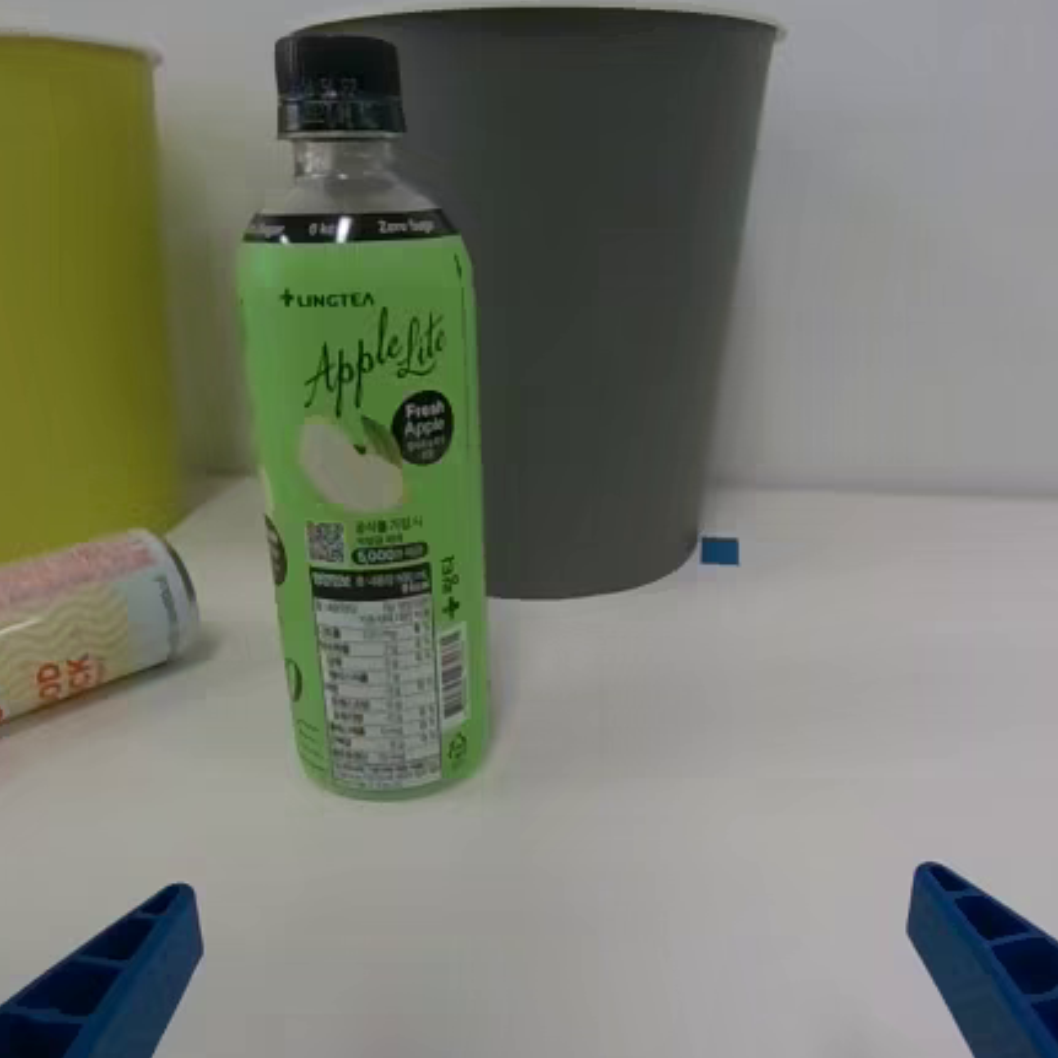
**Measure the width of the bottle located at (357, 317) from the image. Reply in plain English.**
The span of the bottle located at (357, 317) from edge to edge is 0.059 metres.

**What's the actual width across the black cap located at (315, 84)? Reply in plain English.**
The black cap located at (315, 84) has a width of 0.029 metres.

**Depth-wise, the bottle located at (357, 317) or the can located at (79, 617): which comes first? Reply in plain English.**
For the bottle located at (357, 317) versus the can located at (79, 617), closer to the camera is the bottle.

